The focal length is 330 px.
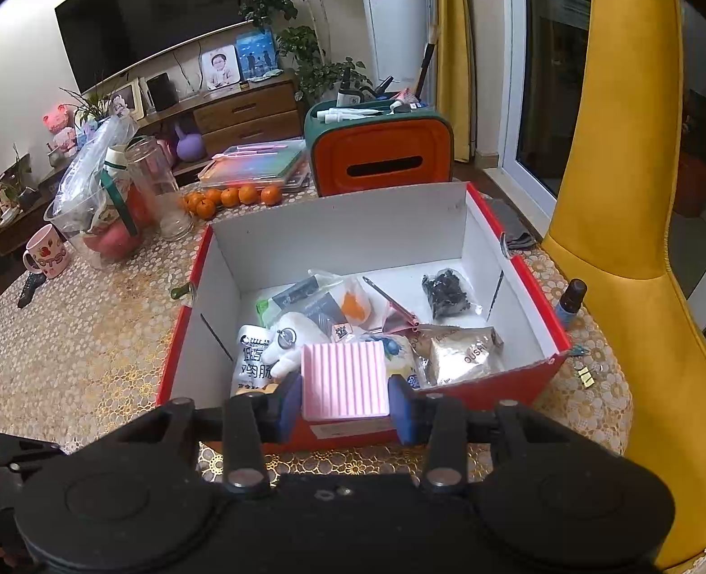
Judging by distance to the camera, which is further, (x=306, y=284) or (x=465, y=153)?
(x=465, y=153)

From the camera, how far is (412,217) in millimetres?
346

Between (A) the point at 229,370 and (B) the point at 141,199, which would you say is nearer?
(A) the point at 229,370

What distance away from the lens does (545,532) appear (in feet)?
0.116

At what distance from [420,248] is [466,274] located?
6.1cm

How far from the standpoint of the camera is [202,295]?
10.98 inches

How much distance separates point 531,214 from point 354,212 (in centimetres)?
113.4

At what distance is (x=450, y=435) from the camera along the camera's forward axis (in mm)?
72

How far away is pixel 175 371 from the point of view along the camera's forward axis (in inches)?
8.41

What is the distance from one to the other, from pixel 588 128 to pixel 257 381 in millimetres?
460

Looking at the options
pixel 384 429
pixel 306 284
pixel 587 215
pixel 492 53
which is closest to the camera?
pixel 384 429

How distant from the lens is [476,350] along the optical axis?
10.17 inches

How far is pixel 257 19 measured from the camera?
1182mm

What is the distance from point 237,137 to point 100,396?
1.471m

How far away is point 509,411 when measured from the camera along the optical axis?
3.20 inches

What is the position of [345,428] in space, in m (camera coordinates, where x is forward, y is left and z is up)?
(0.214, 0.005, -0.095)

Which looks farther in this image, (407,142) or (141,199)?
(141,199)

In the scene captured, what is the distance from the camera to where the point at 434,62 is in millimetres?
1175

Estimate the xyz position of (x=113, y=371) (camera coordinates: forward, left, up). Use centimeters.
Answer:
(33.7, 30.2, -10.4)

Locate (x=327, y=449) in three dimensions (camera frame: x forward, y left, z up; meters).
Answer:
(0.254, 0.021, -0.133)

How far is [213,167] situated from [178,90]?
1496mm

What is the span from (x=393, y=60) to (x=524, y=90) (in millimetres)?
599

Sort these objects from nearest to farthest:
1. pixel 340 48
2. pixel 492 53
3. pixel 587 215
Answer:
pixel 587 215 < pixel 492 53 < pixel 340 48
